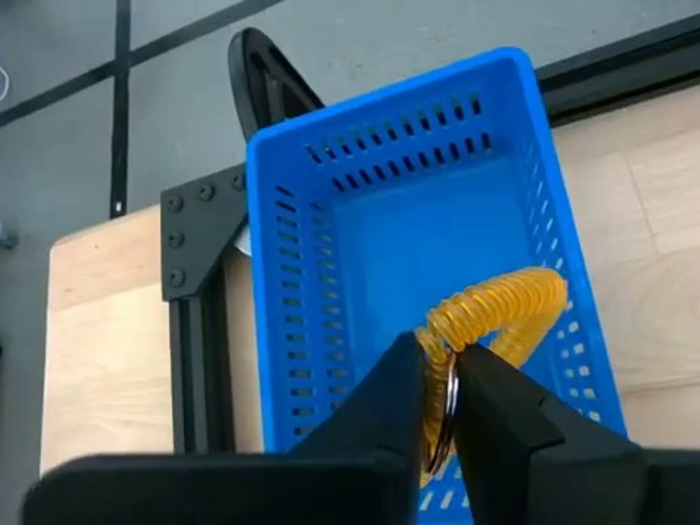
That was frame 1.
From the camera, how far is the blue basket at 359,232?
22.2 centimeters.
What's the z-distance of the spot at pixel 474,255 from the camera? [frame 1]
19.9 centimeters.
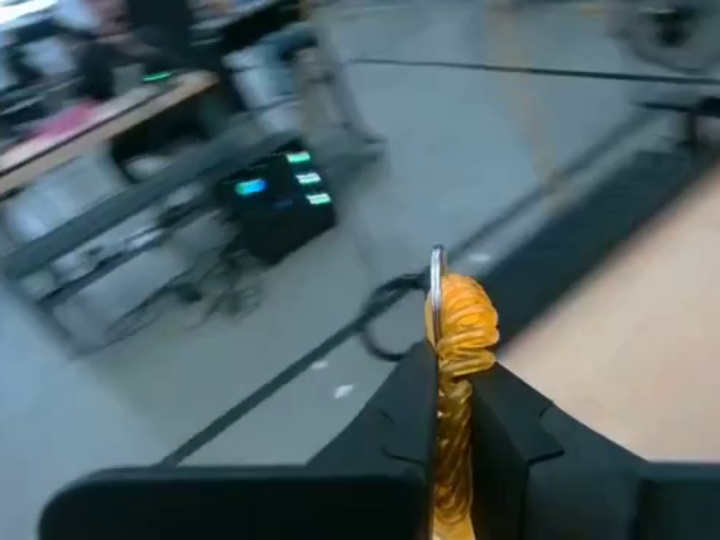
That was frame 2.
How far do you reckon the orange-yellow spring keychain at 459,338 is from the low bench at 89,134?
248.1 centimeters.
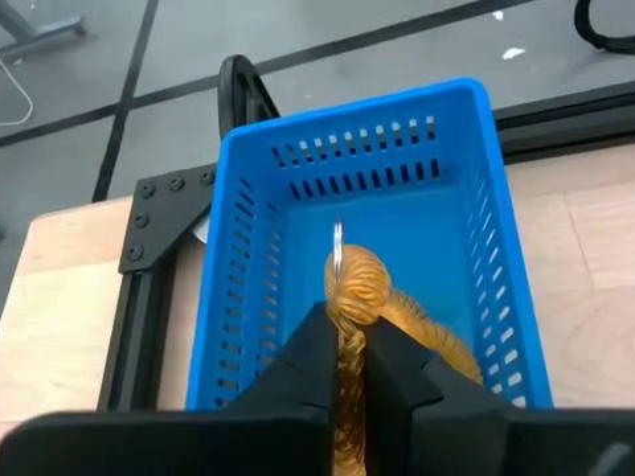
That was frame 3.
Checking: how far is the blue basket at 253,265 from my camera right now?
19.1 centimeters.
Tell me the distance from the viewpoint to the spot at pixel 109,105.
176.6 centimeters.
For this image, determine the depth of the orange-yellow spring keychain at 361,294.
9.3 centimeters.
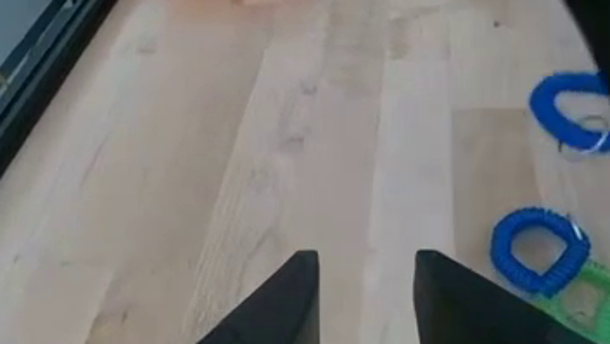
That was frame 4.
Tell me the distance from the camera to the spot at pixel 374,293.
28.7 centimeters.
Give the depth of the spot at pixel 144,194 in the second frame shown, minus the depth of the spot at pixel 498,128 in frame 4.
206.6 centimeters.
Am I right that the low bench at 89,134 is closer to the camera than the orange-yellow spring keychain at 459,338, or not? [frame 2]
Nope.
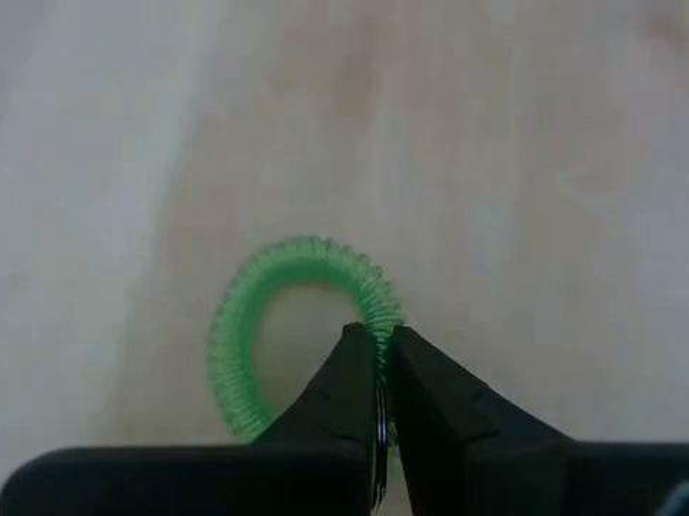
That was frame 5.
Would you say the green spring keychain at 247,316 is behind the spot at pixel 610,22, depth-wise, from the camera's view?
Nope.
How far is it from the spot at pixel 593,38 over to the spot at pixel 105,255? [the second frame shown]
326.7 centimeters.
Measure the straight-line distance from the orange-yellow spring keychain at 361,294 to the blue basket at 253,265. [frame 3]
10.4 centimeters.
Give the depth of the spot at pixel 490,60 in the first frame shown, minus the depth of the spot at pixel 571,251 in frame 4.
-11.3 centimeters.
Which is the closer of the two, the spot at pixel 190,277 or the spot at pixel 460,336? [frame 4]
The spot at pixel 460,336.
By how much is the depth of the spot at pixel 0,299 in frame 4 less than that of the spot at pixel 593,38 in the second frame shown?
282.0 centimeters.
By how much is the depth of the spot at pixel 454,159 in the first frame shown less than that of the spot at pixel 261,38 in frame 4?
24.2 centimeters.
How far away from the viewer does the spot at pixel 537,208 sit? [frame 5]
12.4 centimeters.
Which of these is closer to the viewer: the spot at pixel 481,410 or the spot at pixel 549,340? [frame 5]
The spot at pixel 481,410.
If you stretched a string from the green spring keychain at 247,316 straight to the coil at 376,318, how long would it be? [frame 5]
3.1 centimeters.
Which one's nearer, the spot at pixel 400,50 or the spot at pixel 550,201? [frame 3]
The spot at pixel 550,201.
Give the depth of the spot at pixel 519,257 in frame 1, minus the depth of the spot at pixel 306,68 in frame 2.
-285.1 centimeters.
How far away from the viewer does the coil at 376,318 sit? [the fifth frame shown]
11.2 centimeters.
